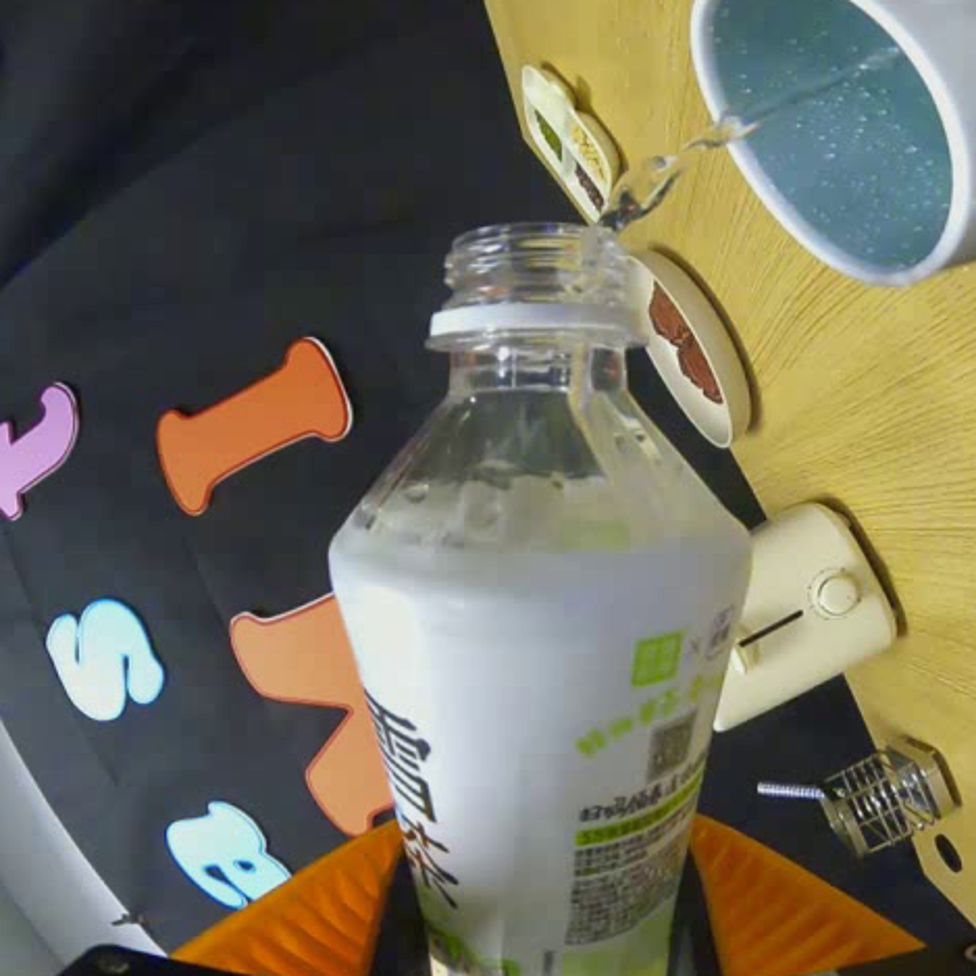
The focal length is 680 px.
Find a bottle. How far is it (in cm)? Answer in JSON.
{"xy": [535, 552], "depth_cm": 7.8}
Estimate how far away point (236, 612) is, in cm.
85.4
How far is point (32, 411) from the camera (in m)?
0.951
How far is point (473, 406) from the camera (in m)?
0.092
